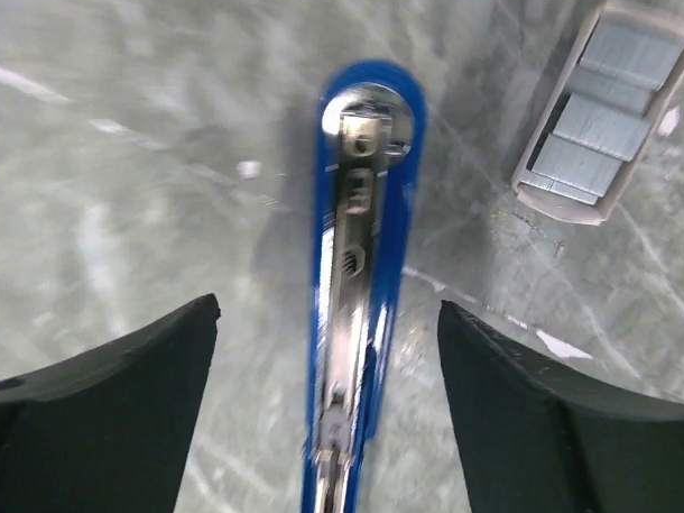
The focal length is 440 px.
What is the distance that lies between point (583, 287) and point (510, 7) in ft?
0.331

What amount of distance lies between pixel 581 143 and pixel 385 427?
0.461ft

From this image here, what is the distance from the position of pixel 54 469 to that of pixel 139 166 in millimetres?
130

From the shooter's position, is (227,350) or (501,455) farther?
(227,350)

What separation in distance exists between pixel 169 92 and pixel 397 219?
9.5cm

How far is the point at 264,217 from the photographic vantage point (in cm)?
17.1

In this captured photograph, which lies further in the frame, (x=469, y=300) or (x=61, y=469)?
(x=469, y=300)

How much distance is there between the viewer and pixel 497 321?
0.566 ft

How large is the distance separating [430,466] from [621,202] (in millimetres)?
140

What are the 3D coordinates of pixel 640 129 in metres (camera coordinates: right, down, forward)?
(0.090, -0.038, 0.130)

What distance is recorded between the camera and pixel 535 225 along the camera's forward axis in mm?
157

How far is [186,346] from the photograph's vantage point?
0.377 ft

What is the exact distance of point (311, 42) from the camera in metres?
0.146

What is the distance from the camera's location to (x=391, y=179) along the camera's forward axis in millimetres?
156

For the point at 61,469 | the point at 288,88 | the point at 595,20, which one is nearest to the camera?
the point at 61,469

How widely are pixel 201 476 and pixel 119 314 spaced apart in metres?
0.097

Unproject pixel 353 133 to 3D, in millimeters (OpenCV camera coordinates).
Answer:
(4, -38, 135)

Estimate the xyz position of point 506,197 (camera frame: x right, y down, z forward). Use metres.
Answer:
(0.058, -0.021, 0.155)

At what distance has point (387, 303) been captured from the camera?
0.175 metres

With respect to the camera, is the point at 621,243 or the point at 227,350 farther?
the point at 227,350

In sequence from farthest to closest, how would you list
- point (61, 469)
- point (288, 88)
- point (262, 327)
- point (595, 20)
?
point (262, 327)
point (288, 88)
point (595, 20)
point (61, 469)

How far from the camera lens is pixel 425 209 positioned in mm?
160

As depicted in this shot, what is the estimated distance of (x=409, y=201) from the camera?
0.160 m
